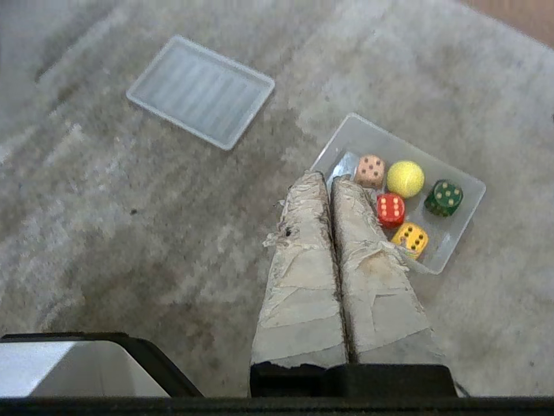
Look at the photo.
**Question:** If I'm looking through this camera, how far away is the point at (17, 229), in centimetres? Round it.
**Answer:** 72

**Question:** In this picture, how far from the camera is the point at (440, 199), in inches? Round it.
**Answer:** 24

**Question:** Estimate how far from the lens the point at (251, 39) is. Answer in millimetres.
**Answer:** 811

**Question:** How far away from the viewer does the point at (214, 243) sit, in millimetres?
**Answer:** 675

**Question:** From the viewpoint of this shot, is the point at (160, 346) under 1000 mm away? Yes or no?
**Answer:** yes

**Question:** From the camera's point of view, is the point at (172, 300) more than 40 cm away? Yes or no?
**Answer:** yes

